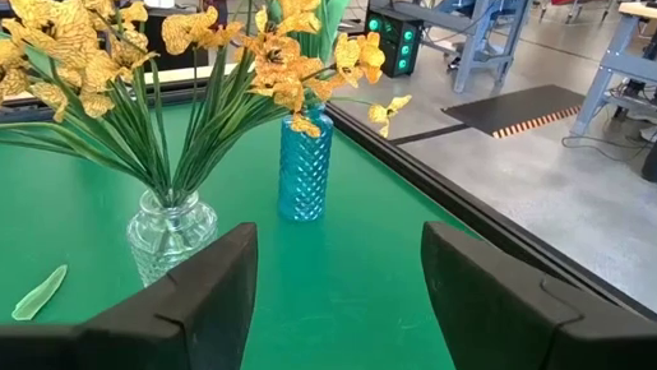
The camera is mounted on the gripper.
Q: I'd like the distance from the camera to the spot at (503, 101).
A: The spot at (503, 101) lies at roughly 3498 millimeters from the camera.
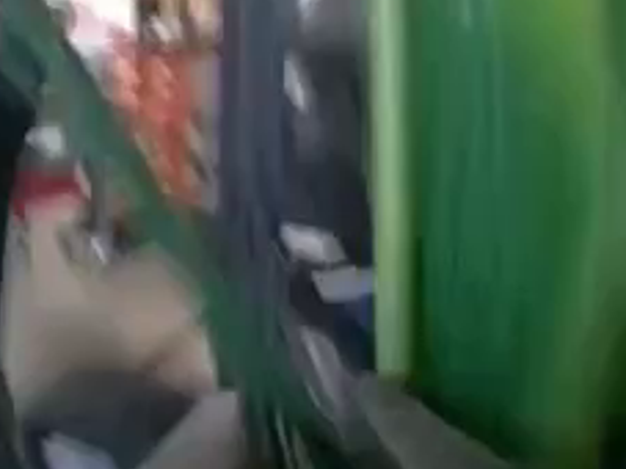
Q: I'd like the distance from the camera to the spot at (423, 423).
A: The spot at (423, 423) lies at roughly 93 millimeters from the camera.
